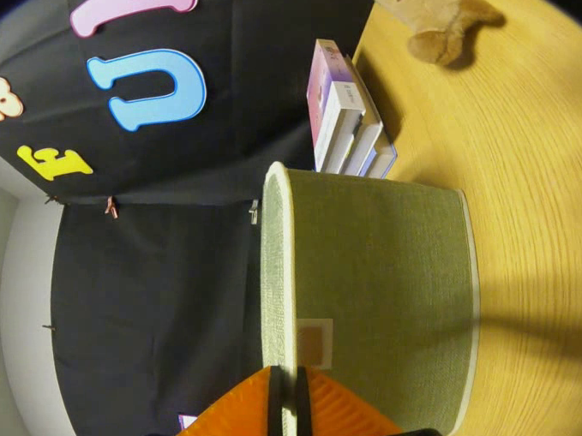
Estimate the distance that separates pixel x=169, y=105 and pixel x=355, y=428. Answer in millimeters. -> About 861mm
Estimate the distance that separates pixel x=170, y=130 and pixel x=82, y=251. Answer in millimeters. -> About 910mm
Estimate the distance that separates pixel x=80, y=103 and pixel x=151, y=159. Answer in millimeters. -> About 413mm
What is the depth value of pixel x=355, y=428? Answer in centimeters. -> About 6.9cm
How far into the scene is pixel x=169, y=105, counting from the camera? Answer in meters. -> About 0.696m
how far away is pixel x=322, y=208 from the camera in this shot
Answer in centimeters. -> About 18.3cm
